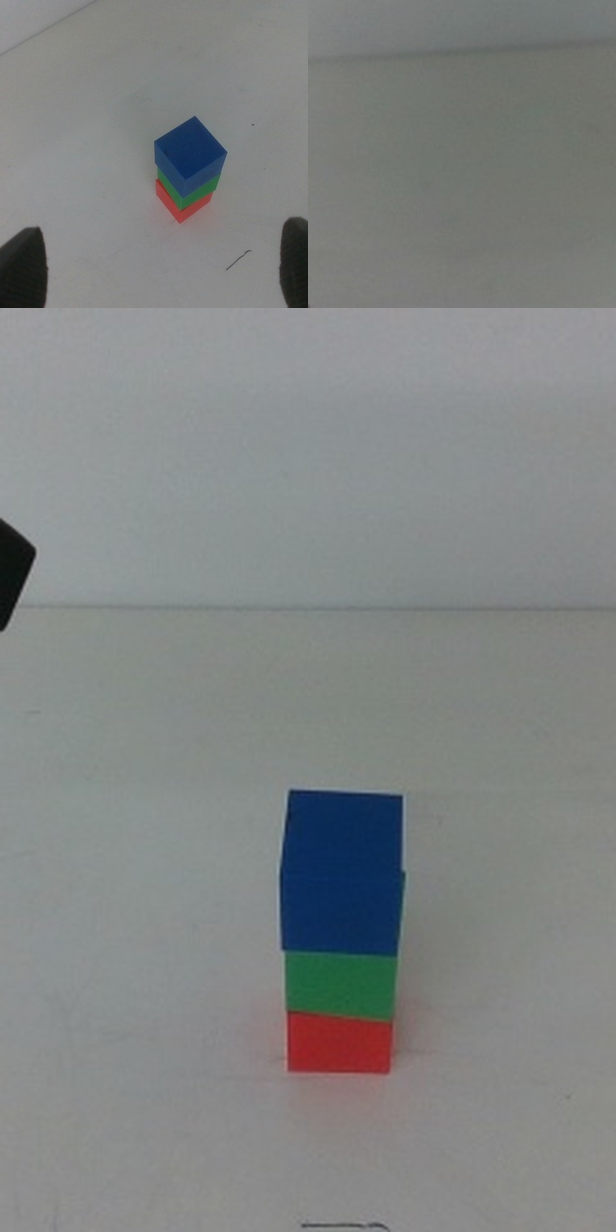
Please report the distance between the lens and the surface at (562, 256). Answer in mm. Reply in plain English.

545 millimetres, roughly.

how far away is the surface at (562, 256) from the surface at (491, 30)
Answer in mm. Reply in plain English.

The distance is about 221 millimetres.

What distance is there between the surface at (514, 132) and the surface at (349, 150)? Answer in mm. Reply in plain English.

It comes to 129 millimetres.

Less than 400 millimetres between the lens and the surface at (349, 150)?

No.

How far from the camera would you say the surface at (513, 235) is? Answer in mm. Reply in plain English.

That's 563 millimetres.

Tell me how far into the scene the surface at (491, 30) sits, measured from the camera. Answer in mm. Reply in plain English.

The camera is 680 millimetres from the surface at (491, 30).

Guess how far the surface at (514, 132) is from the lens. Answer in mm. Reply in plain English.

The depth is 624 millimetres.

